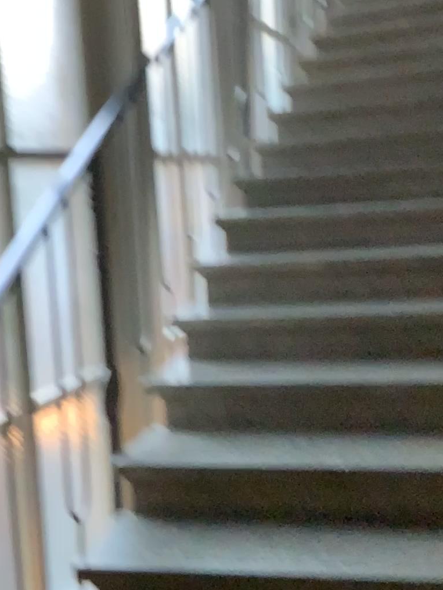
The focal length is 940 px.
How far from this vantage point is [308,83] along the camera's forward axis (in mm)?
4892

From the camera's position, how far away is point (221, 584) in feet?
7.67

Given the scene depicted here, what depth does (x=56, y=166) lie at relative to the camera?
3261 mm

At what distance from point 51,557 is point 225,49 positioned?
2713 millimetres

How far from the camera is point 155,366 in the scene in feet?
12.1

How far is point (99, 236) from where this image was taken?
371 cm

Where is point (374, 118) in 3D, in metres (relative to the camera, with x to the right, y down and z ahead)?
(0.71, -0.82, 4.33)

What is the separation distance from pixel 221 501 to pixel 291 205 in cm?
166

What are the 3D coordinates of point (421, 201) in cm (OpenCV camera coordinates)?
(79, -37, 366)

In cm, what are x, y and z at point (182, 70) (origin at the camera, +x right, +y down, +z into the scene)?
(-17, -95, 390)

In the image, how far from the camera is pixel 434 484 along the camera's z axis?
2478 mm

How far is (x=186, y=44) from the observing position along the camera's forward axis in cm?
393

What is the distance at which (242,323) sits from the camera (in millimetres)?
3286

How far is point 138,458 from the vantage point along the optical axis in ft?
8.82
